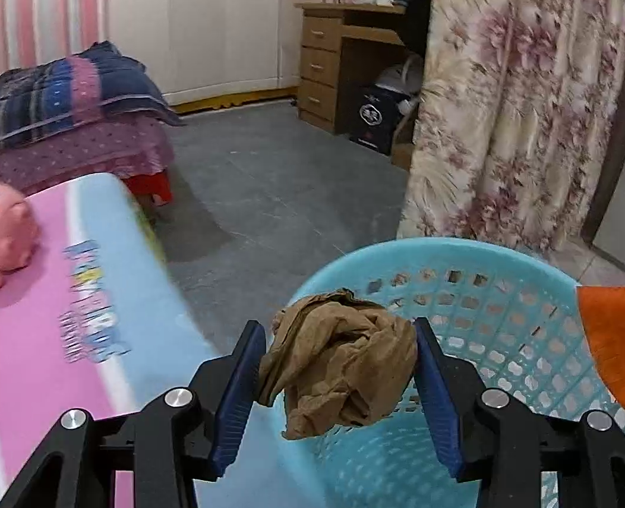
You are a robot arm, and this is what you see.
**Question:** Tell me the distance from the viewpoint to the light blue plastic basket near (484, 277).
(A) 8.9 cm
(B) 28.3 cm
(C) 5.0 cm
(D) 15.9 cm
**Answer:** (B) 28.3 cm

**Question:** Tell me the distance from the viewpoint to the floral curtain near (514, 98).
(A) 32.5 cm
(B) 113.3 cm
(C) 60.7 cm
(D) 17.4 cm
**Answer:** (C) 60.7 cm

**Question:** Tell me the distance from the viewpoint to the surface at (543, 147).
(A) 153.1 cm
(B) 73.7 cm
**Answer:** (B) 73.7 cm

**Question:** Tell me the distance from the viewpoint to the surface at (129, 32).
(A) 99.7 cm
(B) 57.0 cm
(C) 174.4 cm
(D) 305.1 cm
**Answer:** (C) 174.4 cm

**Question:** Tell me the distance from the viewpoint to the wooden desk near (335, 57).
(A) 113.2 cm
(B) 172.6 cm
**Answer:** (B) 172.6 cm

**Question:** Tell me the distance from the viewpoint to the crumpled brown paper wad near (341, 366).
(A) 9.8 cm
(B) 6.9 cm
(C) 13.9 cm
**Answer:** (A) 9.8 cm

